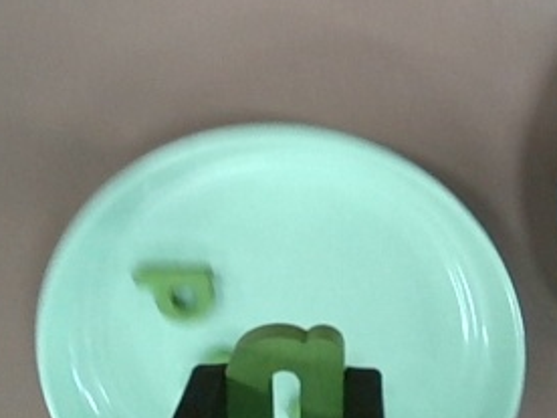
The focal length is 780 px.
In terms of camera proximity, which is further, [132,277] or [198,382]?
[132,277]

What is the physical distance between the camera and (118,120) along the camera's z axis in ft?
1.069

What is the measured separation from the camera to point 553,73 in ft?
0.996

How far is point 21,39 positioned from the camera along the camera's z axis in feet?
1.046

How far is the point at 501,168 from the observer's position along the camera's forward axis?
0.318 metres

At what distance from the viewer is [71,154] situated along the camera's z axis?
0.332 m

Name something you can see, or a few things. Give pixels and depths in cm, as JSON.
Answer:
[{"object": "green letter", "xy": [321, 392], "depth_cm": 15.2}]

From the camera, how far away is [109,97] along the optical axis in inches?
12.72

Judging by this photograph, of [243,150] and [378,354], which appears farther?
[378,354]

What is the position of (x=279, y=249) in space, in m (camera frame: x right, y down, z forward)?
(0.001, 0.016, 0.333)

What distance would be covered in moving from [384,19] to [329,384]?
189 millimetres

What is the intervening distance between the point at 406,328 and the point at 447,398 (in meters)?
0.036

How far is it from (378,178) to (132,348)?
0.134m

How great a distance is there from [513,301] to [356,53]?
11.6 centimetres

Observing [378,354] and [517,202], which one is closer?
[517,202]

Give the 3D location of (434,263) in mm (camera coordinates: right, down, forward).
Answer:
(65, 22, 324)

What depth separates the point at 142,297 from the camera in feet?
1.131

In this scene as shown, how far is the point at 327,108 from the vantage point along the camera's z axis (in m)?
0.316
